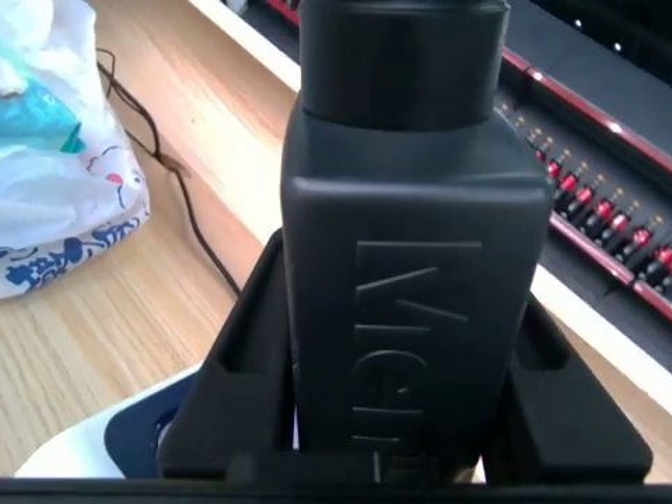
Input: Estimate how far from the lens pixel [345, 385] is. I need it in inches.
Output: approx. 2.9 inches
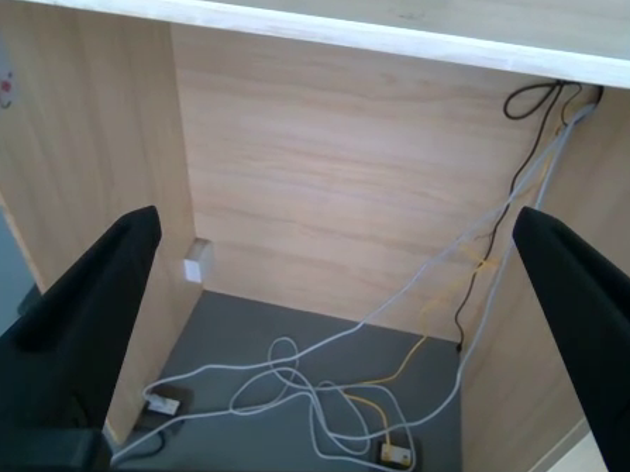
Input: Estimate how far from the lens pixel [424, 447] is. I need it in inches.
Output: approx. 43.7 inches
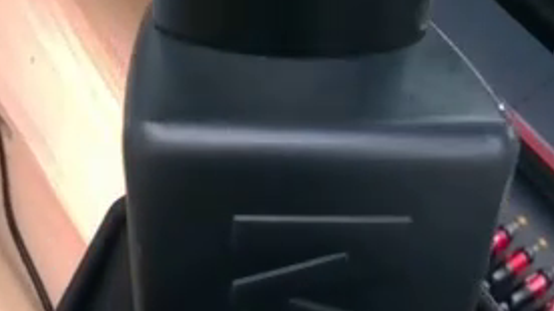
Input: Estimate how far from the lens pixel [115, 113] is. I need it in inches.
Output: approx. 21.1 inches
